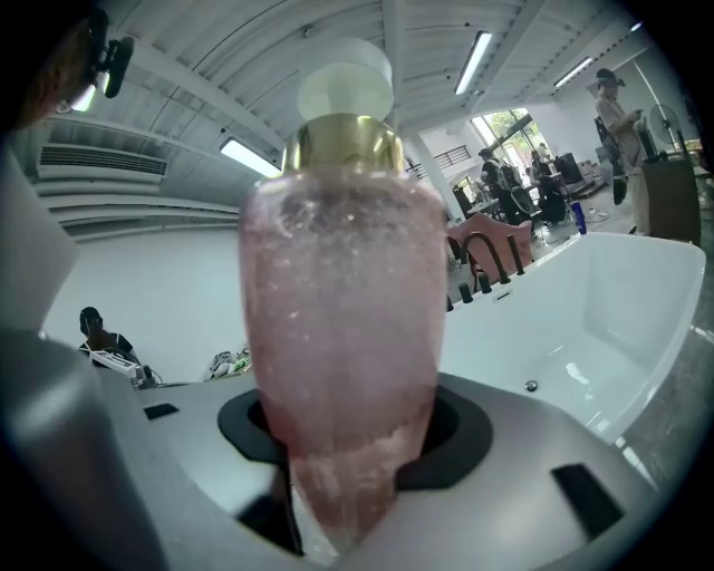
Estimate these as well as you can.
The spot at pixel (201, 286) sits 1.87 metres from the camera.
The distance from the camera to the spot at pixel (208, 271) is 2.04 metres.
The z-distance from the camera to the spot at pixel (245, 354) is 1.56 metres.
Of the spot at pixel (462, 329) and the spot at pixel (220, 233), the shallower in depth is the spot at pixel (462, 329).
Relative to the camera, the spot at pixel (218, 292) sits at a depth of 2.09 metres.
